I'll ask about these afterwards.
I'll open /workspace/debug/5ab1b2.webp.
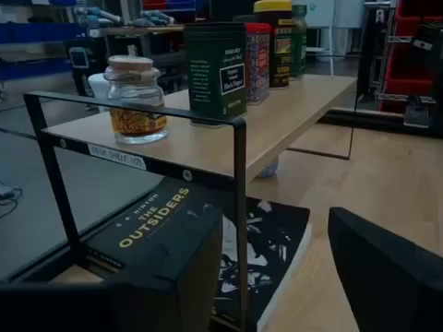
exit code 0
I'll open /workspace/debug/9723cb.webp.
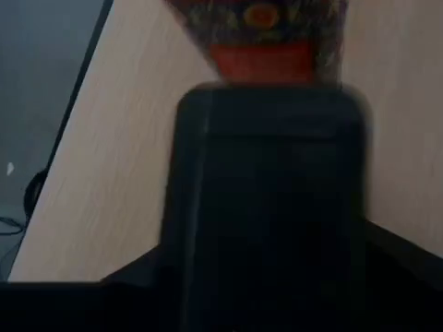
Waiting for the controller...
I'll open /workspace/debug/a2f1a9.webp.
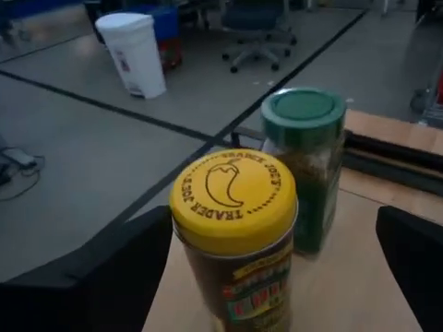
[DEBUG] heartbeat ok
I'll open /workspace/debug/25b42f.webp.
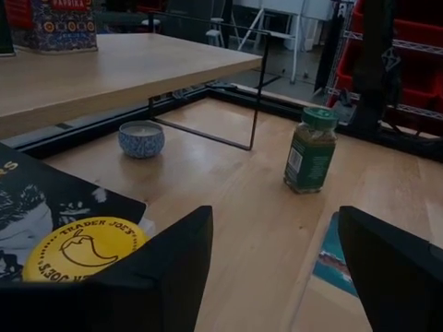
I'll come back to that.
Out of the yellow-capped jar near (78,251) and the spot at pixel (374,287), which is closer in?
The spot at pixel (374,287) is nearer.

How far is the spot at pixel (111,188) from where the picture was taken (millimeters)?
Estimated at 357 mm.

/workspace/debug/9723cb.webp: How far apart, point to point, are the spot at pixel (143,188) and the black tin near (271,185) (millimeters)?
94 mm

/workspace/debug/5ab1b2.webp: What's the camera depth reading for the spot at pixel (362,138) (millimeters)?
Roughly 619 mm from the viewpoint.

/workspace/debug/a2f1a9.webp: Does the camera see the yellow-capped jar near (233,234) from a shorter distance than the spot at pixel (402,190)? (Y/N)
Y

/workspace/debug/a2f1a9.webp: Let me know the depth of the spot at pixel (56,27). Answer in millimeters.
It's about 4875 mm away.

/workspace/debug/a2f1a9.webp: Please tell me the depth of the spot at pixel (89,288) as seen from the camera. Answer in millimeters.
That's 63 mm.

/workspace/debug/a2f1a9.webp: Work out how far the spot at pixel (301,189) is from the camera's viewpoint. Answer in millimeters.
Approximately 163 mm.

